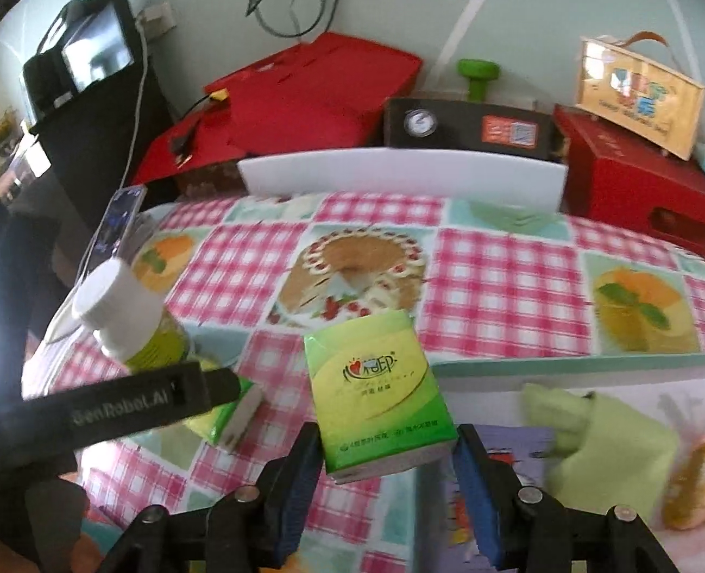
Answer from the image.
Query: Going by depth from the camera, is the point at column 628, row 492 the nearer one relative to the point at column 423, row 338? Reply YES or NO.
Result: YES
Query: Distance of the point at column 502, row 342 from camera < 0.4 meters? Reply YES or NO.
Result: YES
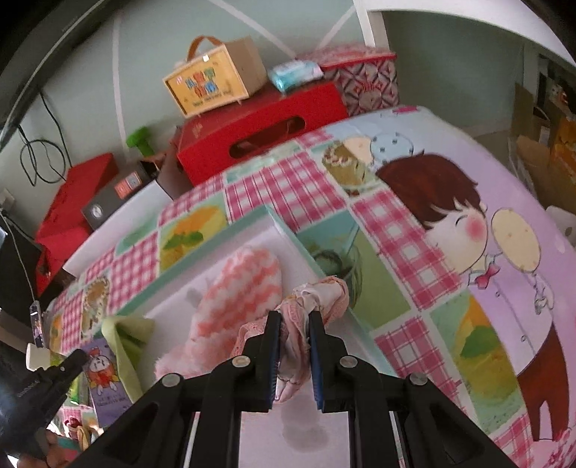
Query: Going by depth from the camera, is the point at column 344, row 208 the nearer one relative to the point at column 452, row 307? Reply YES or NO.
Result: NO
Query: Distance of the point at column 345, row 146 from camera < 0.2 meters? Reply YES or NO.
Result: NO
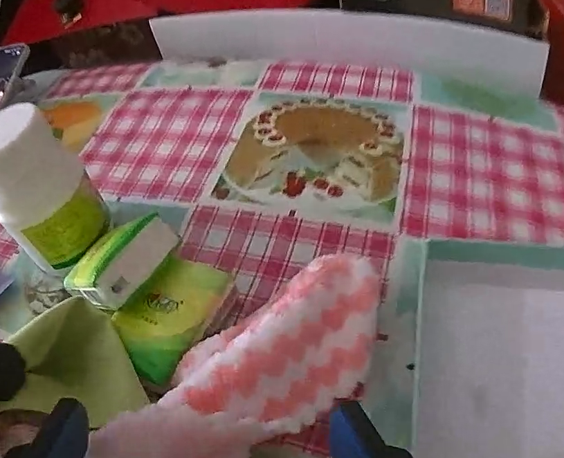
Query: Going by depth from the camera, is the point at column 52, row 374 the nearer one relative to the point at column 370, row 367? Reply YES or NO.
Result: YES
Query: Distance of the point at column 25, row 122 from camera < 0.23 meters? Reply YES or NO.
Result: YES
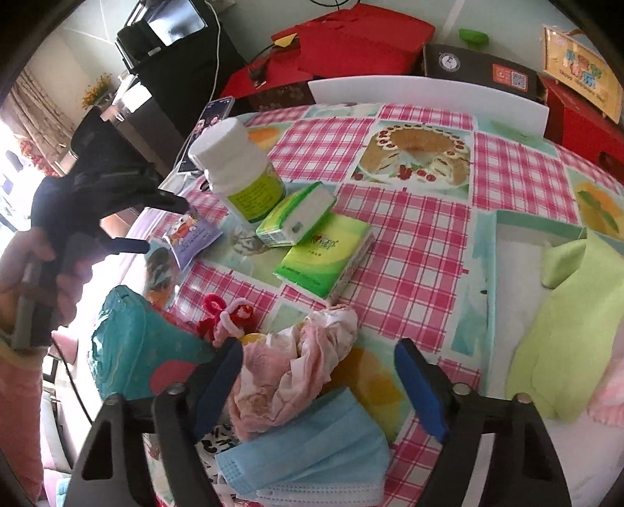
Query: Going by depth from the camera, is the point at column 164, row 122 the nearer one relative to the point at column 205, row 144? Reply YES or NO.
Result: NO
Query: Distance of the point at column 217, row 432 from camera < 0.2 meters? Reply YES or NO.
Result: YES
